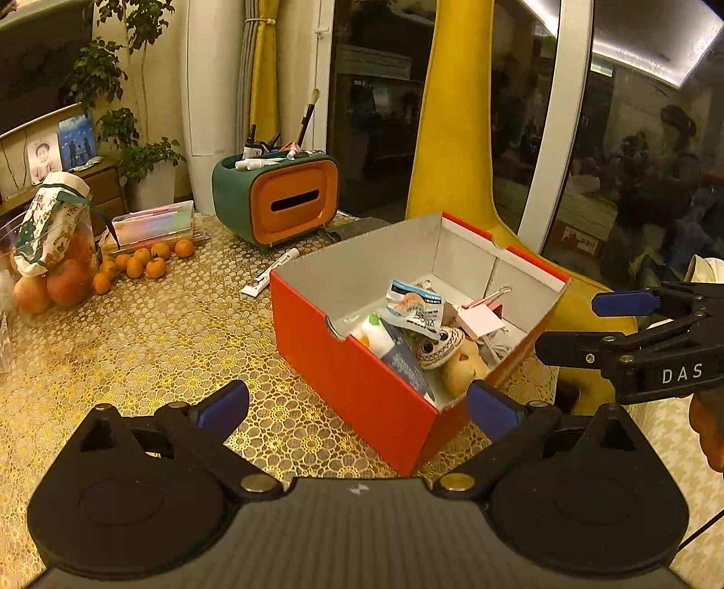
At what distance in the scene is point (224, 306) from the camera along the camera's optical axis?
1.430 feet

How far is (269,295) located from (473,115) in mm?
468

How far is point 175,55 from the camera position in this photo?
1.204 metres

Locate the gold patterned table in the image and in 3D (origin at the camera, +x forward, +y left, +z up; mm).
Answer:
(159, 344), at (367, 247, -53)

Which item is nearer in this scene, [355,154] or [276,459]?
[276,459]

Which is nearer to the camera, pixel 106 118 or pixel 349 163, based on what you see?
pixel 106 118

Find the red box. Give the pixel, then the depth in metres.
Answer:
(362,385), 0.257 metres

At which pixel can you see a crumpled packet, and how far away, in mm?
(414,308), 345 mm

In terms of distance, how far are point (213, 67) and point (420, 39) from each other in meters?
1.408

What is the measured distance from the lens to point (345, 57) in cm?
143.5

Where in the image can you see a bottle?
[376,333]

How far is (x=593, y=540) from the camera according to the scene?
0.115ft

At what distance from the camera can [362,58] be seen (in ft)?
4.960

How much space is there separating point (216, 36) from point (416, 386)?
168.5cm

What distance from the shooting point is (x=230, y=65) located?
1.221 m

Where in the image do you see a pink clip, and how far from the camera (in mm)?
(487, 308), 372 mm

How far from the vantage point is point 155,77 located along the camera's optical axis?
120.0cm

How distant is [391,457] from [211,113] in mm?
1660

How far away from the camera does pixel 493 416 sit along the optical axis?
108 mm

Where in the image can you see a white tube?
(284, 259)

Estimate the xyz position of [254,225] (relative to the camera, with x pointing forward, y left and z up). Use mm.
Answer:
(493, 158, 116)

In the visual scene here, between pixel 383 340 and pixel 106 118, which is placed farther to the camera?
pixel 106 118

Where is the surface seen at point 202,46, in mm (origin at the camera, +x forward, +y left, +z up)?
(1112, 722, 1182)
